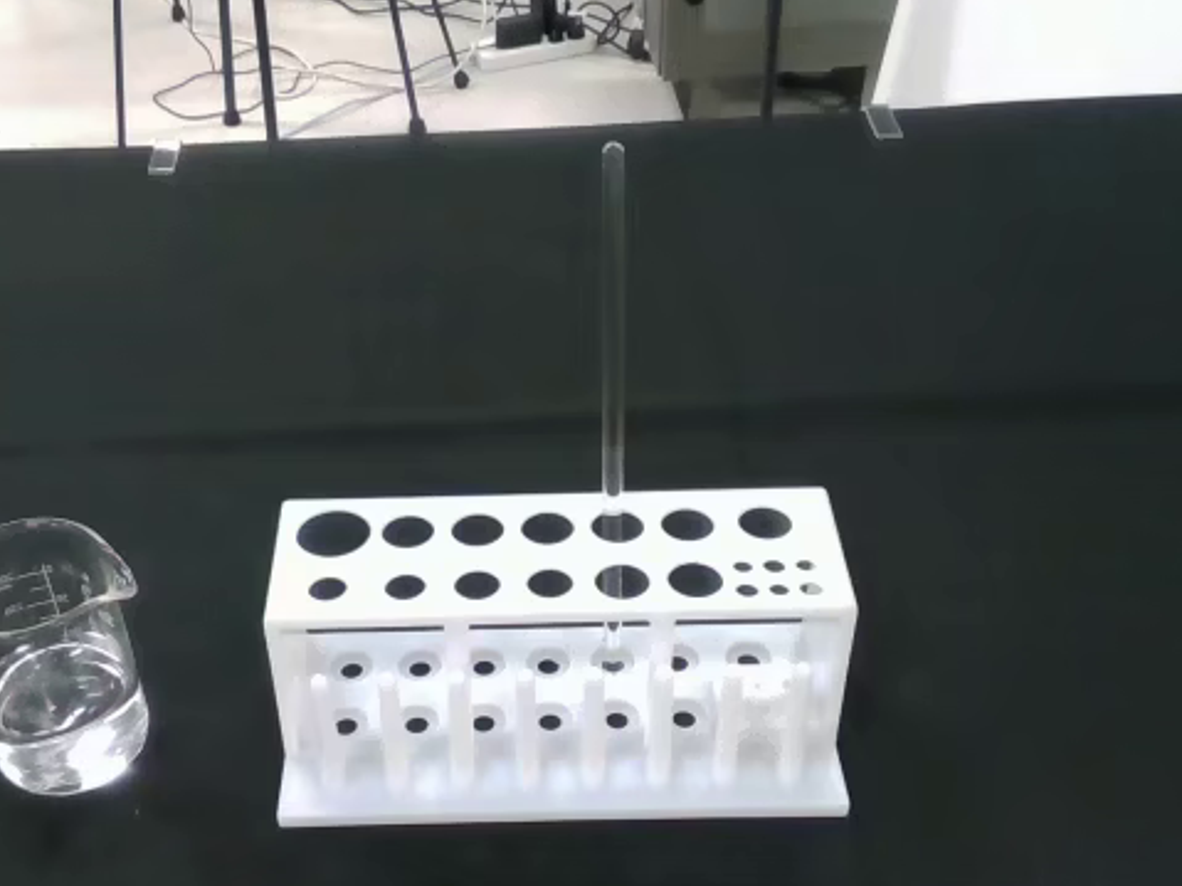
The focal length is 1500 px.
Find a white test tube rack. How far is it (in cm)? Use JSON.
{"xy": [561, 652], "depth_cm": 60.7}
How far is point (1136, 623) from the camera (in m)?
0.687
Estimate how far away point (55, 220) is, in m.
0.988
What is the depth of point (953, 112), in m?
1.068
